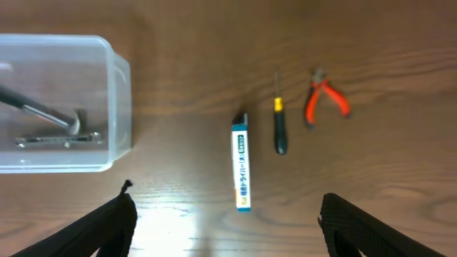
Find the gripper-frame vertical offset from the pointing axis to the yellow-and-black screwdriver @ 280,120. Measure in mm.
Down: 86 mm.
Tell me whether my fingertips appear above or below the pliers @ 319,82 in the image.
Below.
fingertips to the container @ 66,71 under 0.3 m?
No.
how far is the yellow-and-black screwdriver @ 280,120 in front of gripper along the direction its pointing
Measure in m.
0.305 m.
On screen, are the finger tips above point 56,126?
No.
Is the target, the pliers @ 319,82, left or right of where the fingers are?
Right.
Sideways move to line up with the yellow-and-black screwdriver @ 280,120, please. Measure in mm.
Right: 92 mm.
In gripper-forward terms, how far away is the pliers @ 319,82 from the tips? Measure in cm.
34.3 cm.
